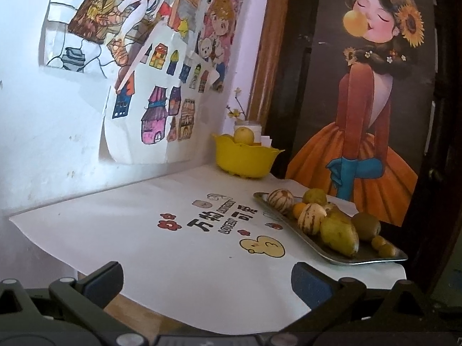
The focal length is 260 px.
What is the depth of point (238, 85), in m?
0.841
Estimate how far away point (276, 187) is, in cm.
71.4
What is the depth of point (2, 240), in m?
0.239
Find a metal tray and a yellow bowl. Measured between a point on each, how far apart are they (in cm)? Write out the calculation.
Metal tray: at (336, 259), depth ≈ 30.5 cm
Yellow bowl: at (247, 161), depth ≈ 70.9 cm
Offset across the image ≈ 19.0 cm
Depth offset = 70.9 − 30.5 = 40.4 cm
Total distance = √(offset across the image² + depth offset²) = √(19.0² + 40.4²) = 44.6 cm
